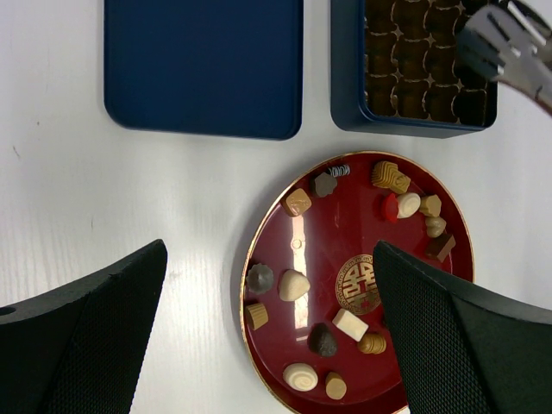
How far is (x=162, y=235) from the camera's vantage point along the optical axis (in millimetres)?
317

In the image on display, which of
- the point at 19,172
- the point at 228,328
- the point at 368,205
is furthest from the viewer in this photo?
the point at 368,205

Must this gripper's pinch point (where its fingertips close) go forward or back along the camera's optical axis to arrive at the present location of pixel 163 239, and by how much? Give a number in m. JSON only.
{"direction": "forward", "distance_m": 0.169}

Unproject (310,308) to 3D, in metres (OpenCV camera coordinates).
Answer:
(0.037, 0.108, 0.368)

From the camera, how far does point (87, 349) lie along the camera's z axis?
0.282ft

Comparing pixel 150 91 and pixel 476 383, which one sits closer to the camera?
pixel 476 383

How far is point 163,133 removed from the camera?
0.316 meters

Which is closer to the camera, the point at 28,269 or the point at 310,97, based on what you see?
the point at 28,269

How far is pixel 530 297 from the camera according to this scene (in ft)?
1.632

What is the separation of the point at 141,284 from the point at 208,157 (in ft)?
0.734

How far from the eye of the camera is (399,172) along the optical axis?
38.7 centimetres

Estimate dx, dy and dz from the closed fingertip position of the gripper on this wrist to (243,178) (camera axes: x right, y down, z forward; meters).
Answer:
(-0.030, -0.048, 0.194)

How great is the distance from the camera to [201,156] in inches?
12.92

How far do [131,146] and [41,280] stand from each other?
0.138 meters

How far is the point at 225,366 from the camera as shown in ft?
1.118

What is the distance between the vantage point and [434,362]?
0.310 ft

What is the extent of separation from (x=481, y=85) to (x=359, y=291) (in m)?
0.276

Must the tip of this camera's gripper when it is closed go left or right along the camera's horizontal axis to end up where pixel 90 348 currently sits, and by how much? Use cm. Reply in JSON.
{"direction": "left", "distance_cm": 4.5}

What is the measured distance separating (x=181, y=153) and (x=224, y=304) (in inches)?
6.07

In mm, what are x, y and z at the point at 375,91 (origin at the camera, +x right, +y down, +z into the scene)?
(101, -120, 345)

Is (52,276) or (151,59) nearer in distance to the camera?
(52,276)

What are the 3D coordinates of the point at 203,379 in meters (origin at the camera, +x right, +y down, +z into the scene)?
(-0.072, 0.170, 0.333)

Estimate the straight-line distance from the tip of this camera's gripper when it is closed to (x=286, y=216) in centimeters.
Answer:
20.6

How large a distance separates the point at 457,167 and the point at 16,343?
482 mm

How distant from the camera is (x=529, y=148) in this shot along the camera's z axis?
0.489 metres

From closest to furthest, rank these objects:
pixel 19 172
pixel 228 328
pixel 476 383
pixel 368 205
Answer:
pixel 476 383
pixel 19 172
pixel 228 328
pixel 368 205

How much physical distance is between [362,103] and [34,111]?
28.9cm
